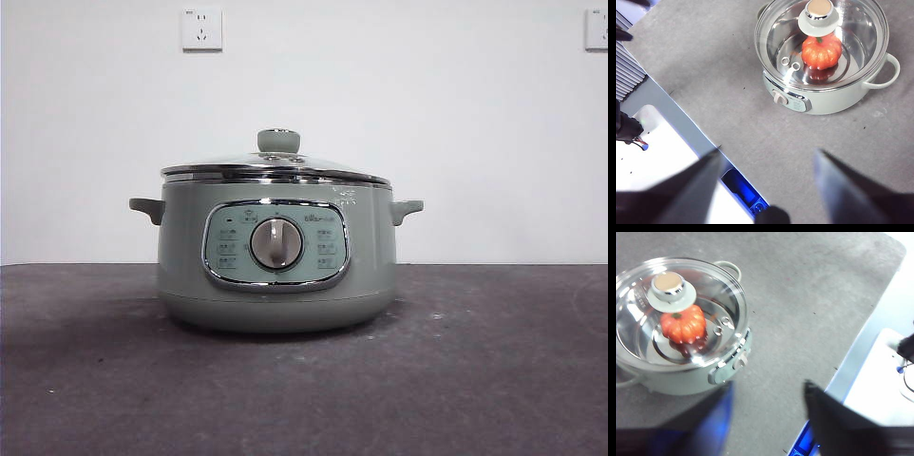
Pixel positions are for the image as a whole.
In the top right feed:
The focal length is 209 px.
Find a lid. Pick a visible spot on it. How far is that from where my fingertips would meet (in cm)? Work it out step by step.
Where the fingertips would meet: pixel (768, 151), depth ~ 13.4 cm
Lid: pixel (776, 35), depth ~ 47.0 cm
Forward = object depth - fingertip depth = 47.0 - 13.4 = 33.6 cm
Right of the fingertips ~ 1.8 cm
Down from the fingertips ~ -19.6 cm
Distance = sqrt(forward**2 + right**2 + down**2) = sqrt(33.6**2 + 1.8**2 + (-19.6)**2) = 38.9 cm
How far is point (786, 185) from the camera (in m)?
0.441
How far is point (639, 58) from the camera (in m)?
0.653
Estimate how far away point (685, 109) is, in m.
0.555
